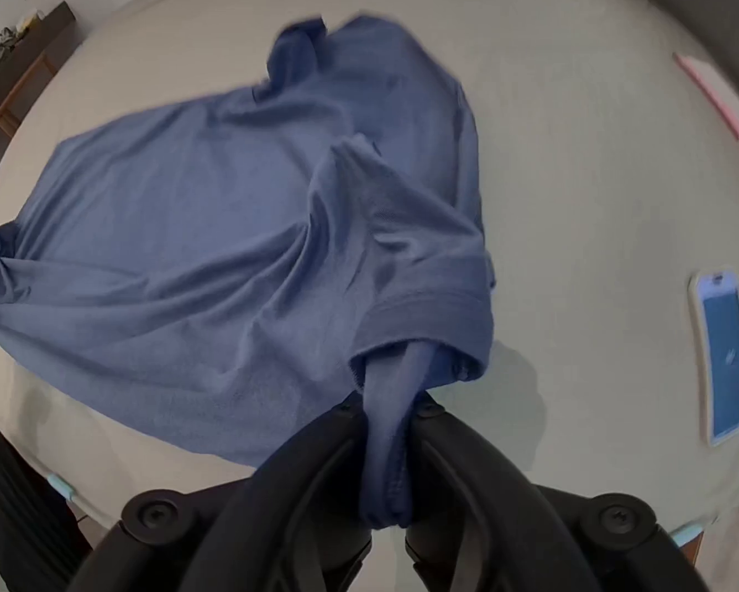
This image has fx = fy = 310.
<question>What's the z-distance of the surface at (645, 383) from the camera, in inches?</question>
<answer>Close to 6.4 inches.</answer>
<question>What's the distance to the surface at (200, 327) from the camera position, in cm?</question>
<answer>21.7 centimetres or so.</answer>
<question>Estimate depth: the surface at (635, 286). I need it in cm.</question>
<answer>Close to 18.3 centimetres.</answer>
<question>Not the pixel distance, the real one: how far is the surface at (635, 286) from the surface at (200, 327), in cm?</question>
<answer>Just about 33.4 centimetres.</answer>
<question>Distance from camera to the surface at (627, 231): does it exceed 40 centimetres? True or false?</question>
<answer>false</answer>
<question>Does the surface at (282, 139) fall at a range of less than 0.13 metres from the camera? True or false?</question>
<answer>false</answer>
